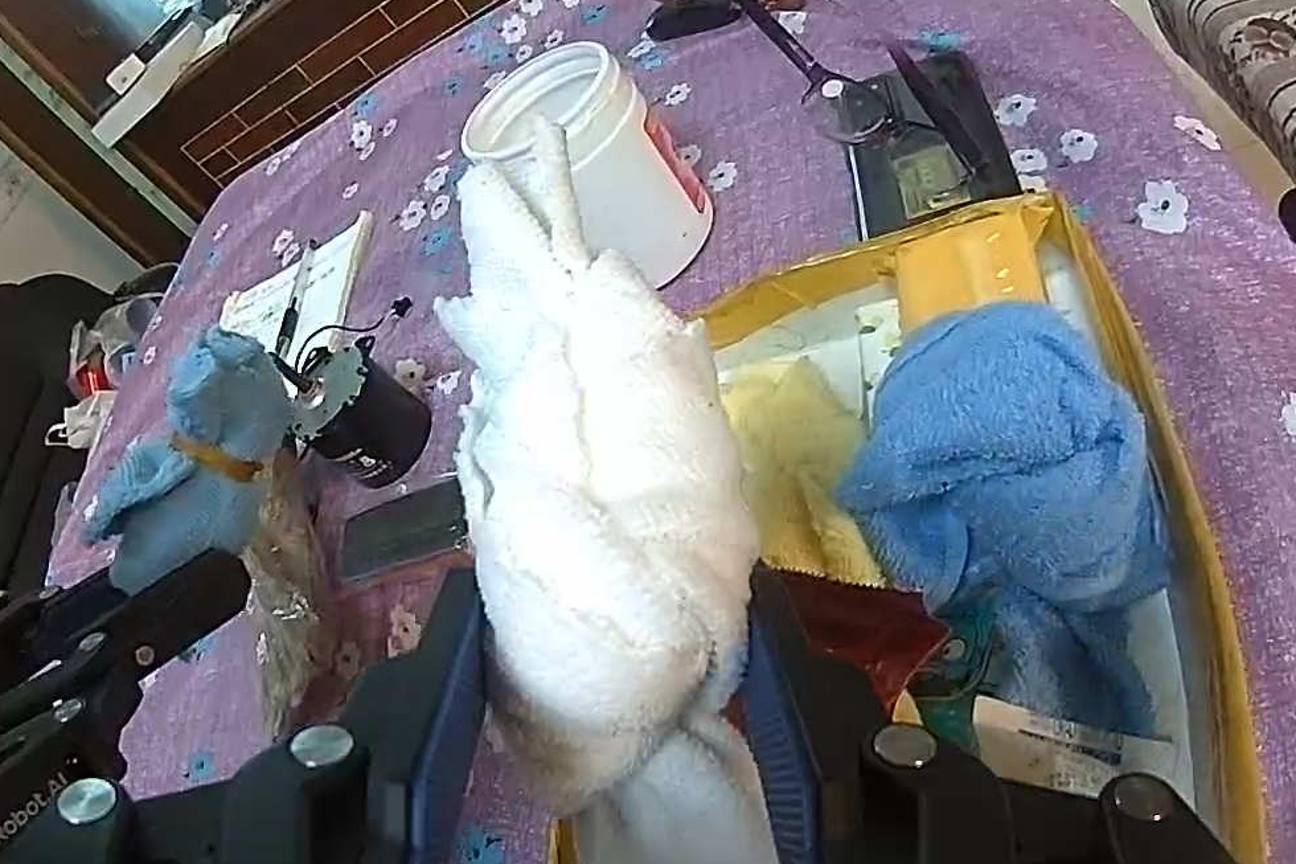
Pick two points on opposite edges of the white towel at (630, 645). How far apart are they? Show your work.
Real span ≈ 3.5 cm
Endpoints: (491, 668), (744, 628)
Span in the image = √((744 − 491)² + (668 − 628)²) = 256 px
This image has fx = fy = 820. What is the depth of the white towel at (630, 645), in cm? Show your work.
Depth = focal length × real span ÷ span in the image = 820 × 3.5 ÷ 256 = 11.2 cm
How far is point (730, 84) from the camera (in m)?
0.48
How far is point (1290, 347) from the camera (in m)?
0.21
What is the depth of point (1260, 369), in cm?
20.8
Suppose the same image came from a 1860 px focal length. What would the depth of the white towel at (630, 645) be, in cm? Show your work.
Depth = focal length × real span ÷ span in the image = 1860 × 3.5 ÷ 256 = 25.4 cm
